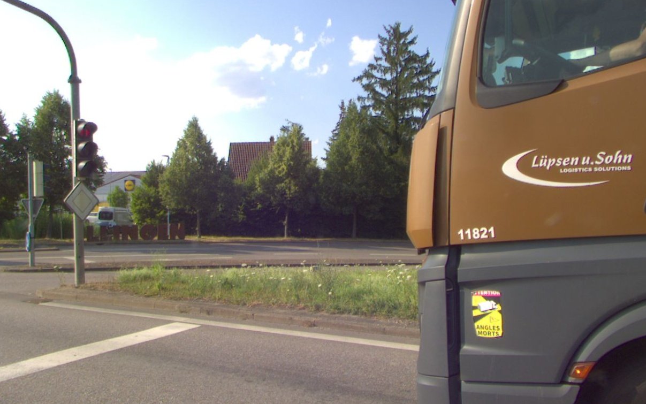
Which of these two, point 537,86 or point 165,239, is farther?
point 165,239

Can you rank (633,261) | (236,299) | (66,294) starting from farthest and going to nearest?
1. (66,294)
2. (236,299)
3. (633,261)

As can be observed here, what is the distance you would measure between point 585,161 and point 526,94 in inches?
15.5

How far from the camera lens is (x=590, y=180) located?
2.55m

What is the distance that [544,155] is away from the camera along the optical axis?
8.61 feet

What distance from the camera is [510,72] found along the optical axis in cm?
270

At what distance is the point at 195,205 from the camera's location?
3738 cm

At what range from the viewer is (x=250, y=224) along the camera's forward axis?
42022 mm

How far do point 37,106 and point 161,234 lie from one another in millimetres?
10994

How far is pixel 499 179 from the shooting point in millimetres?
2737

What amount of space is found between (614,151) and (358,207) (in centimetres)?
3932

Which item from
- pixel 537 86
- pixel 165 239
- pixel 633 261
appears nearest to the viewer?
pixel 633 261

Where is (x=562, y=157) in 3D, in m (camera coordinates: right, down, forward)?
(1.17, -0.21, 2.75)

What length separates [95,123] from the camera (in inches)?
402

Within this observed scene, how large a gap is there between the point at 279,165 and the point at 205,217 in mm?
7759

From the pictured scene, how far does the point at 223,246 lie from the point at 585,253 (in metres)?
30.4

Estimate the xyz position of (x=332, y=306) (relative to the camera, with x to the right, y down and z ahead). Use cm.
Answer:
(11, 148, 775)

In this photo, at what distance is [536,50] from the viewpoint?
270 centimetres

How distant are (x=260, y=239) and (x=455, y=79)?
124ft

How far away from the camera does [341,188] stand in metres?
39.5

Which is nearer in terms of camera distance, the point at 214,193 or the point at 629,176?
the point at 629,176

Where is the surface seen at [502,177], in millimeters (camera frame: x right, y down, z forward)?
(876, -115, 2723)

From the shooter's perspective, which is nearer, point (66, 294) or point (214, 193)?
point (66, 294)
